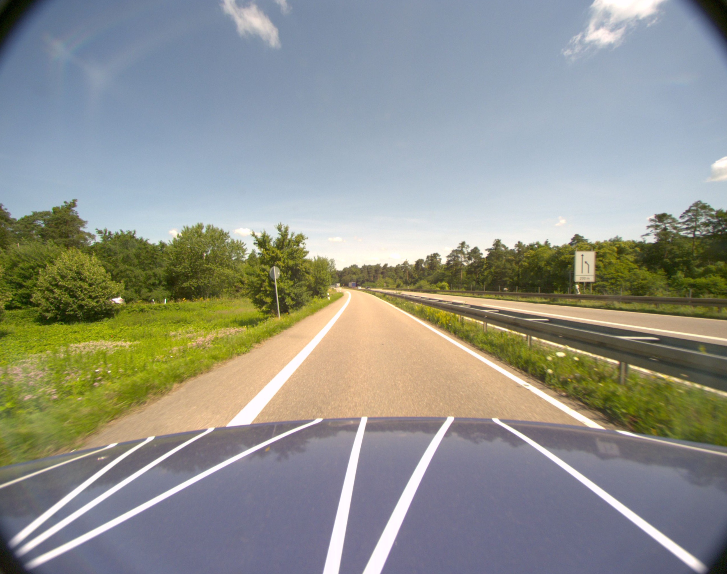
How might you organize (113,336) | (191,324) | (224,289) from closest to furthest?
(113,336), (191,324), (224,289)

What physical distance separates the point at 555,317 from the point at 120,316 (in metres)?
35.0

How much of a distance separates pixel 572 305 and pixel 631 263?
67482 mm

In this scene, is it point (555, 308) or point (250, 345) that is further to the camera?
point (555, 308)

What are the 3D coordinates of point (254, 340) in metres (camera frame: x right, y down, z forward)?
(-3.27, 1.51, 7.58)

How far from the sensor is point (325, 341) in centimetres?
808

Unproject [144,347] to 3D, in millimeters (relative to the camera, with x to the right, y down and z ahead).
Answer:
(-11936, 3146, 13819)

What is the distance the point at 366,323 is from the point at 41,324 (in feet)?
103

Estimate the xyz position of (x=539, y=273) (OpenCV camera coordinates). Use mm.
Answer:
(51377, -4795, 75133)

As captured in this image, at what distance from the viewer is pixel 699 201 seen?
208 ft

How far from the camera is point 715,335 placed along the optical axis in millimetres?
7282

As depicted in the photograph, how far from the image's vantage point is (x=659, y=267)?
2518 inches

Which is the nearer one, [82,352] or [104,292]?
[82,352]

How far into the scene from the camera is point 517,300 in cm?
2140

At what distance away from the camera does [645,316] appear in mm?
11278

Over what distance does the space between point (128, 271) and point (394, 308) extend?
144 ft

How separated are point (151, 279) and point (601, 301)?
56297 mm

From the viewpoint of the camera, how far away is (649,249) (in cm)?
7030

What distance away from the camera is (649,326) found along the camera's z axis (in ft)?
28.9

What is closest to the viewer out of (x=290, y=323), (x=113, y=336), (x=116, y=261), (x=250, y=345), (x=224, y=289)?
(x=250, y=345)

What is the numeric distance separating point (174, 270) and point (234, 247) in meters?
11.0

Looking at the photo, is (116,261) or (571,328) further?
(116,261)

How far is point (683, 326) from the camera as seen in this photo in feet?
28.5
